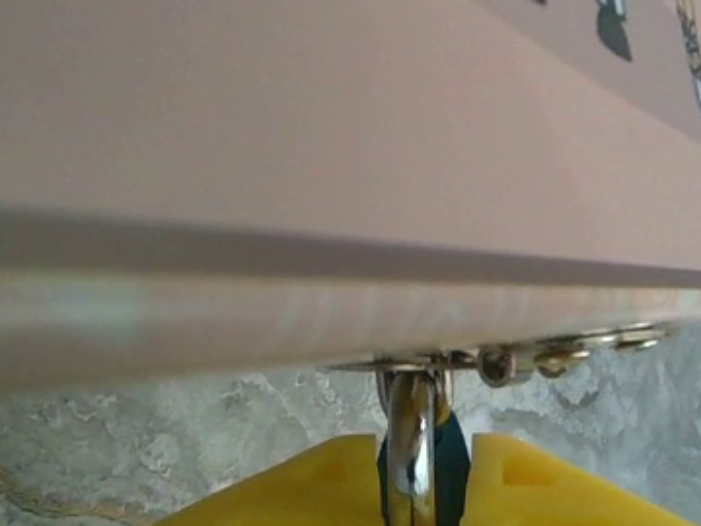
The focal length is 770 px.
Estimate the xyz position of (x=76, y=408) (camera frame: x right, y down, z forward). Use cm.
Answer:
(-3.9, 2.1, 11.6)

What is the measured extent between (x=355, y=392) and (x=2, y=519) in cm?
7.5

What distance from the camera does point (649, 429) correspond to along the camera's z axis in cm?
31.1

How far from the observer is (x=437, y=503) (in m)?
0.078

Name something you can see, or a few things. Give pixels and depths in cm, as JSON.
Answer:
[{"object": "padlock", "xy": [413, 488], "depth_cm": 7.6}]

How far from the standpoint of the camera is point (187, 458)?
13.0cm

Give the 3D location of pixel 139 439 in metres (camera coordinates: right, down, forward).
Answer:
(-0.032, 0.027, 0.123)

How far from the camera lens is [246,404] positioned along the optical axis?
0.464 feet

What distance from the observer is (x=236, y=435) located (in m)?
0.139

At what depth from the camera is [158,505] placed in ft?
0.409

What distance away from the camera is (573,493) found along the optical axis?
0.075 m

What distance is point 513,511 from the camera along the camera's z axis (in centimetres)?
7.2
